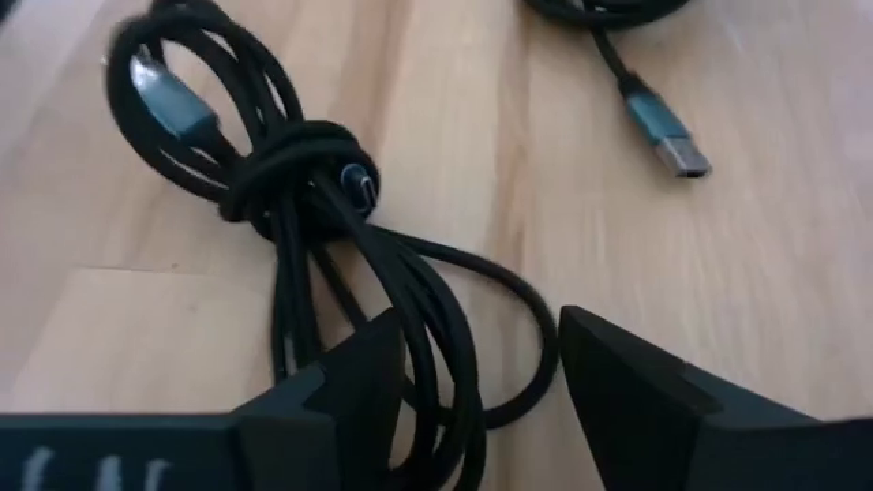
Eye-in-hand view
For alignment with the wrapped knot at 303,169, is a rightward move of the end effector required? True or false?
False
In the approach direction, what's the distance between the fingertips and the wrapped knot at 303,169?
0.010 m along the approach axis.
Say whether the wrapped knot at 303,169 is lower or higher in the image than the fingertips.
The wrapped knot at 303,169 is higher in the image.
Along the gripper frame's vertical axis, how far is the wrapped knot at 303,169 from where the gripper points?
Go 0.036 m up.
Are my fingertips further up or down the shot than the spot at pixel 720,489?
The fingertips are further up in the shot.
